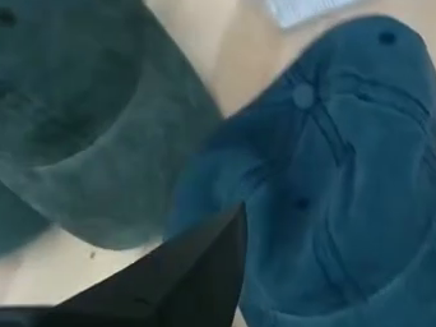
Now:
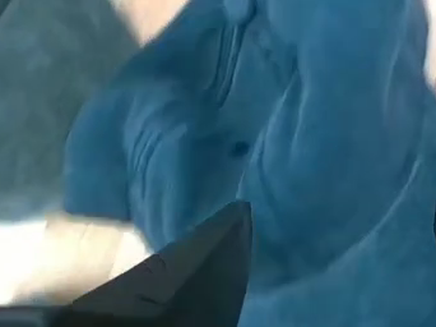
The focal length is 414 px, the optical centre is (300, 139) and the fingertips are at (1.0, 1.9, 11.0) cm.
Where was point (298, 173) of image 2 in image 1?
[354, 231]
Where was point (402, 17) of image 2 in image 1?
[427, 121]
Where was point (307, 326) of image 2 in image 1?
out of view
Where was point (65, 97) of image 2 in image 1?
[171, 156]
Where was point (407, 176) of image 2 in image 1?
[429, 234]
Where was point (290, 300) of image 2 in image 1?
[341, 322]
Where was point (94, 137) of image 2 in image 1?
[195, 189]
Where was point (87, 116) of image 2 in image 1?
[189, 173]
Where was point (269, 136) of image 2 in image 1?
[333, 204]
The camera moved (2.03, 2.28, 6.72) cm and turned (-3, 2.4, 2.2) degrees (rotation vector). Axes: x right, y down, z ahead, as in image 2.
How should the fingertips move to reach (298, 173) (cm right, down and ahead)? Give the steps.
Same point in image 1: (354, 231)
Lens distortion: small
Corrected for the turn = (354, 231) rotated by (3, -2.4, -2.2) degrees = (339, 206)
Disparity in x = 339 - 298 = 41 px
Pixels from centre = 339 - 300 = 39 px
Depth = (focal length × move right - pixels from centre × move ahead) / disparity = (414 × 2.03 - 39 × 6.72) / 41 = (840.42 - 262.08) / 41 = 578.34 / 41 = 14.1 cm
Right of the camera = (x - centre x) × depth / focal length = (298 - 300) × 14.1 / 414 = -0.1 cm
Down from the camera = (y - centre y) × depth / focal length = (173 - 139) × 14.1 / 414 = 1.2 cm
From the fingertips = (right, down, depth) - fingertips = (-0.1, 1.2, 14.1) - (1.0, 1.9, 11.0) = (-1.1, -0.7, 3.1) cm
If I closed now, would that point be between the fingertips? no
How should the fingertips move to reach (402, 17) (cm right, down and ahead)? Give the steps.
Same point in image 1: (427, 121)
Lens distortion: small
Corrected for the turn = (427, 121) rotated by (3, -2.4, -2.2) degrees = (408, 95)
Disparity in y = 95 - 17 = 78 px
Pixels from centre = 95 - 139 = -44 px
Depth = (focal length × move down - pixels from centre × move ahead) / disparity = (414 × 2.28 - (-44) × 6.72) / 78 = (943.92 - (-295.68)) / 78 = 1239.6 / 78 = 15.9 cm
Right of the camera = (x - centre x) × depth / focal length = (402 - 300) × 15.9 / 414 = 3.9 cm
Down from the camera = (y - centre y) × depth / focal length = (17 - 139) × 15.9 / 414 = -4.7 cm
From the fingertips = (right, down, depth) - fingertips = (3.9, -4.7, 15.9) - (1.0, 1.9, 11.0) = (2.9, -6.6, 4.9) cm
If I closed now, would that point be between the fingertips? no
